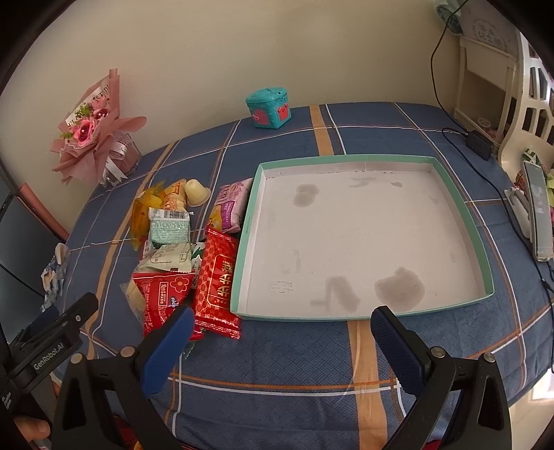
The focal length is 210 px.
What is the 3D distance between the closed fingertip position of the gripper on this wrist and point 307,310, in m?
0.093

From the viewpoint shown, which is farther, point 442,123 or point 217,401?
point 442,123

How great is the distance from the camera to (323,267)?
0.235 meters

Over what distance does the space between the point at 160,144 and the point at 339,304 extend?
2.369 feet

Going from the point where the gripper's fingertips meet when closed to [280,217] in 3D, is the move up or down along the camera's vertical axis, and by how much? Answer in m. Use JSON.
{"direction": "up", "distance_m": 0.072}

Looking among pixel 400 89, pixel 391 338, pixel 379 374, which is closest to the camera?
pixel 391 338

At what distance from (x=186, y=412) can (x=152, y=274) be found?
164mm

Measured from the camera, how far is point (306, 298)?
220 mm

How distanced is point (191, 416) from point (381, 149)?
1.590 feet

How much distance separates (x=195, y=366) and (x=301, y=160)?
313 mm

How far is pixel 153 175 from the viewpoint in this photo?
0.456m

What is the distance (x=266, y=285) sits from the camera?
0.238m

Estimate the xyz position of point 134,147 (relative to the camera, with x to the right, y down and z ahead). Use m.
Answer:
(-0.491, -0.323, 0.538)

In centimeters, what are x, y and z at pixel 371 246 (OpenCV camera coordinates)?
(10.6, 0.3, 23.5)

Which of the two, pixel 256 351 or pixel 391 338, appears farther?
pixel 256 351

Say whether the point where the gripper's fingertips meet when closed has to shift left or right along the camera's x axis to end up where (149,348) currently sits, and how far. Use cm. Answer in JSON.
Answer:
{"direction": "left", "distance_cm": 5.2}

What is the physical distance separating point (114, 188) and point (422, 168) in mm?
804

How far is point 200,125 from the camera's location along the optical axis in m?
0.549

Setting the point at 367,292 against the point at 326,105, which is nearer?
the point at 367,292

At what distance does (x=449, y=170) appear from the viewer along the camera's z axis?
0.892 ft

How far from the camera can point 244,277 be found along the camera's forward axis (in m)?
0.241

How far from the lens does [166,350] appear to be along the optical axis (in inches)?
2.81

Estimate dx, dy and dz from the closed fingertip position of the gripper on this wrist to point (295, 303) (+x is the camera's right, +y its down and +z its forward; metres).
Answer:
(0.015, 0.026, 0.090)

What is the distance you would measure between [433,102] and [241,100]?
1.924 ft

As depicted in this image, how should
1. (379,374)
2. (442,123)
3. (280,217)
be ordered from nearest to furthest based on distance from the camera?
(379,374) → (280,217) → (442,123)

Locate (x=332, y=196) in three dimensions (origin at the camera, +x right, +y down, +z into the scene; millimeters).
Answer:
(73, -67, 288)

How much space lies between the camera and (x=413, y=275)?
0.668 feet
